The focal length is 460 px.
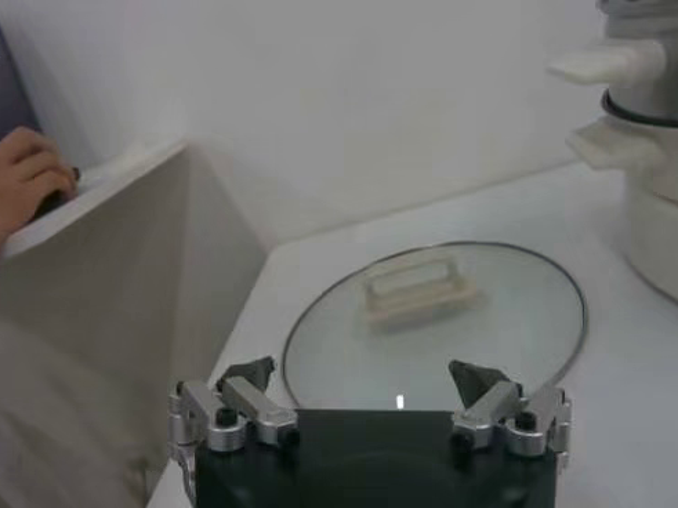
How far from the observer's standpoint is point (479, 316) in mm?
406

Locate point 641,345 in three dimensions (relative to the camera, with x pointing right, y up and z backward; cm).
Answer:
(21.9, -6.6, -32.2)

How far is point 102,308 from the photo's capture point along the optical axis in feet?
2.682

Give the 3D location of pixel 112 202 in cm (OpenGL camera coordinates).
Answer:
(-35.9, 8.2, -72.2)

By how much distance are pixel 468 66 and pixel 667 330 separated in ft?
1.313

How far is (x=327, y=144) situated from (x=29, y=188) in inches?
14.48

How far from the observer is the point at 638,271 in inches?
15.35

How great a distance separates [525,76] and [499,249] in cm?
25.0

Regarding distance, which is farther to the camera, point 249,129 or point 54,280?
point 54,280

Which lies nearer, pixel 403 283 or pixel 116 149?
pixel 403 283

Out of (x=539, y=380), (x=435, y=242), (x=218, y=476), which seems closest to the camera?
(x=218, y=476)

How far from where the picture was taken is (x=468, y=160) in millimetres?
639

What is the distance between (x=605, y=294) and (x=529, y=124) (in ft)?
1.020

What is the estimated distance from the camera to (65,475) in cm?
105.0

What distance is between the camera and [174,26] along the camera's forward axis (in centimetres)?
60.0

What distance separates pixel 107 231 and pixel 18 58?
0.269m

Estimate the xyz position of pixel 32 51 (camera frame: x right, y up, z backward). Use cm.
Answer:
(-42.7, 28.1, -63.4)

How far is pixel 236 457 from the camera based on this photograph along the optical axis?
13.9cm

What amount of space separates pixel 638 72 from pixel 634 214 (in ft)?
0.430

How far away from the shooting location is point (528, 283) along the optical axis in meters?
0.423

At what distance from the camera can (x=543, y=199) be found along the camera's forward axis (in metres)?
0.556

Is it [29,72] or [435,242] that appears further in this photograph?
[29,72]

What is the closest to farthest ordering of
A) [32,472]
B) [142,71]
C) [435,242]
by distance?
[435,242]
[142,71]
[32,472]
